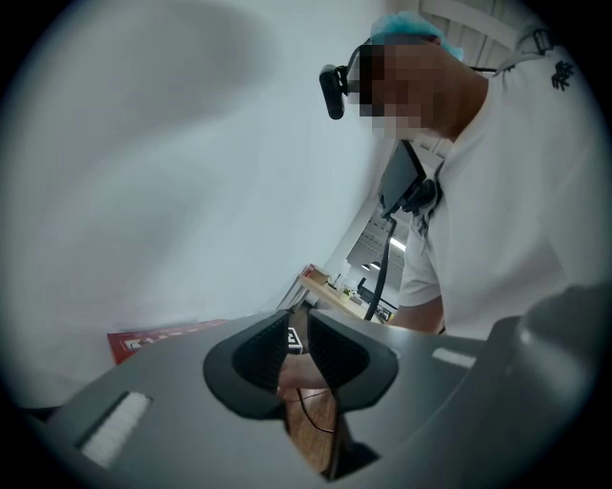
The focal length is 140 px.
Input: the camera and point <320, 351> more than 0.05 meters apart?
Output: Yep
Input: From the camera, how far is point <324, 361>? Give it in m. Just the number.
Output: 0.085
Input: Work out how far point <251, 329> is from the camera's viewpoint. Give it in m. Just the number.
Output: 0.074
